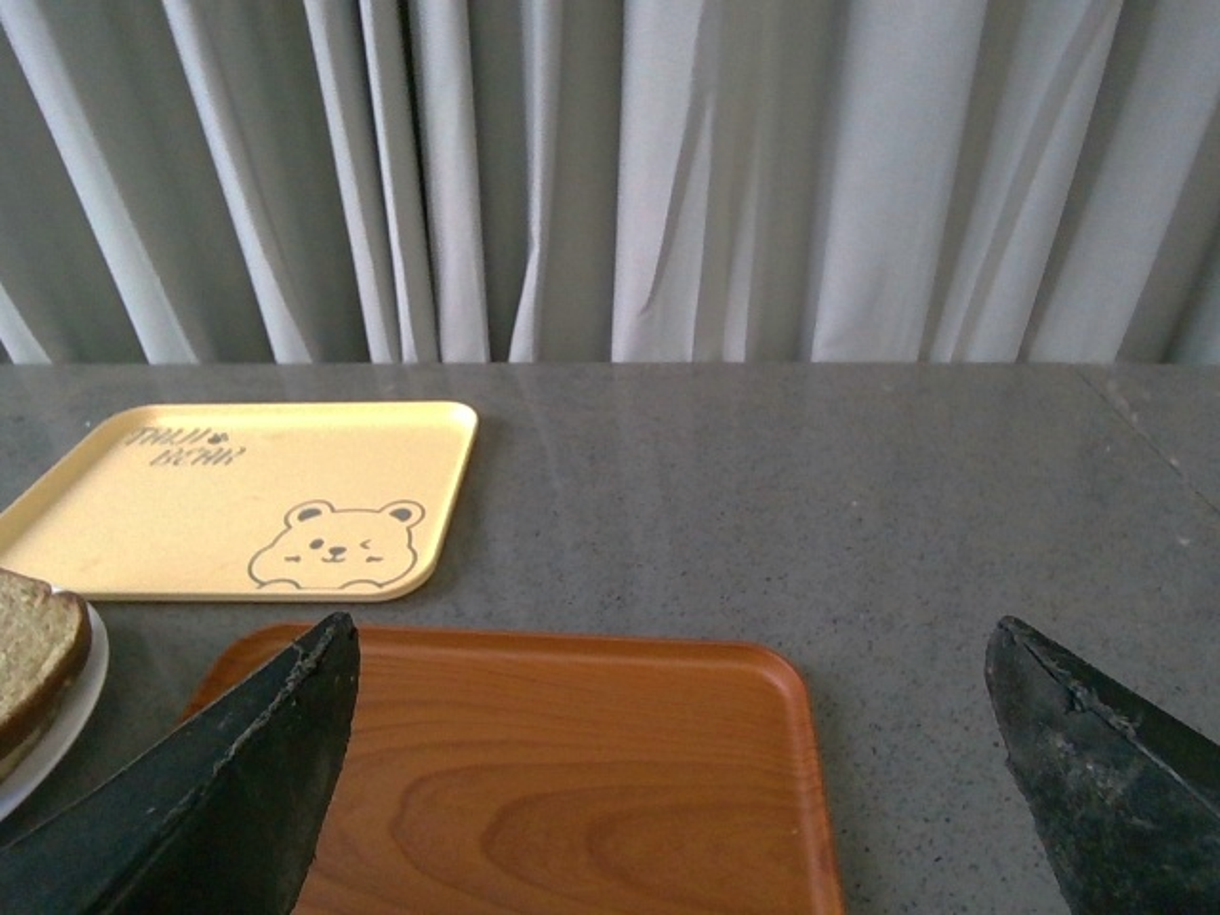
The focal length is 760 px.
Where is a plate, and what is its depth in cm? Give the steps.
Pixel: (248, 504)
Endpoints: (16, 502), (454, 502)
Span in pixels = 454 - 16 = 438 px
Physical span ≈ 30.8 cm
Depth = focal length * physical span / span in pixels = 760 * 30.8 / 438 = 53.4 cm
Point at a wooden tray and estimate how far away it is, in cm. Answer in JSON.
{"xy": [530, 772], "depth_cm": 34.9}
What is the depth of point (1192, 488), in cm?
52.6
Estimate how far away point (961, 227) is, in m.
0.603
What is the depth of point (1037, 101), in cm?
53.3
